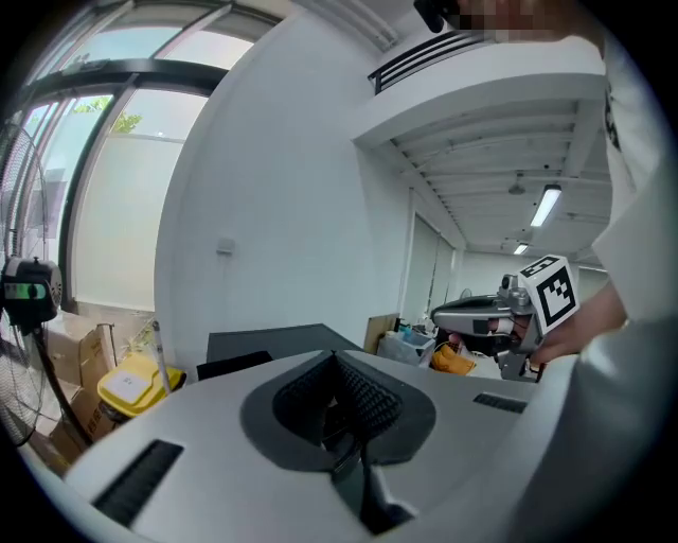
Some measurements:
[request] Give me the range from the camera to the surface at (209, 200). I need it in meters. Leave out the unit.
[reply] 0.67
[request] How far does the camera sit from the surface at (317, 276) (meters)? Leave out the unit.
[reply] 1.15
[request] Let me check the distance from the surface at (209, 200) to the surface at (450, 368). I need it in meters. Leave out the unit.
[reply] 2.56
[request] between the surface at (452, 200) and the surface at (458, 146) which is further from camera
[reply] surface at (452, 200)
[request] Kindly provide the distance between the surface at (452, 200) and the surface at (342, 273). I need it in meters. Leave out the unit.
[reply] 2.42
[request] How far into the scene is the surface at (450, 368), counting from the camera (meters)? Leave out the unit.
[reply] 1.43
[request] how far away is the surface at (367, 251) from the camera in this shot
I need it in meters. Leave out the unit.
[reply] 1.45
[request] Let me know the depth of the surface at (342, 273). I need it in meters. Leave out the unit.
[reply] 1.29
